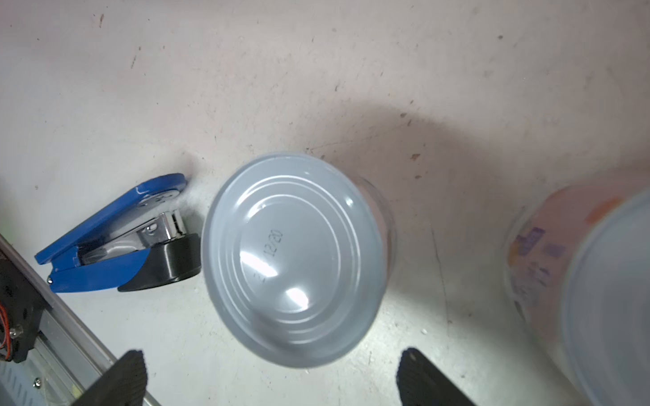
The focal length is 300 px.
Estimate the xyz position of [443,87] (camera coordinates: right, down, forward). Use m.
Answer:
(0.055, -0.052, 0.154)

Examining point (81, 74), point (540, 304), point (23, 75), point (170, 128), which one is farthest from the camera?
point (23, 75)

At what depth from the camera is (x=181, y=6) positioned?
0.197 meters

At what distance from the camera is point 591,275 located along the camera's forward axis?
0.090 metres

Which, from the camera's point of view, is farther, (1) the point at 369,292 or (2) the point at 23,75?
(2) the point at 23,75

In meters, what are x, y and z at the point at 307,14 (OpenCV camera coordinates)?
(-0.011, -0.102, 0.171)

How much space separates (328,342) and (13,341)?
342 mm

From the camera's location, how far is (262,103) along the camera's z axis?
0.180 metres

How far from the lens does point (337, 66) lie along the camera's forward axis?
16.8 cm

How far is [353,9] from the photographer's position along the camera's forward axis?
6.47 inches

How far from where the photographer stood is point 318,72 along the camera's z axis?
0.559ft

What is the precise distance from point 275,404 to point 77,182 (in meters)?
0.234

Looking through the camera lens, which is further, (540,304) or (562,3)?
(562,3)

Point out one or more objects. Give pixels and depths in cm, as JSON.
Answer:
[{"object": "blue stapler", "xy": [119, 247], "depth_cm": 19.0}]

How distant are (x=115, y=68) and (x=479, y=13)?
249 millimetres

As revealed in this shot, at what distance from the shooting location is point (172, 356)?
0.673 ft

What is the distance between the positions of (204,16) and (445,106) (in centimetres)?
16.2

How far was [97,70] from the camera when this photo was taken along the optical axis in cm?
22.3
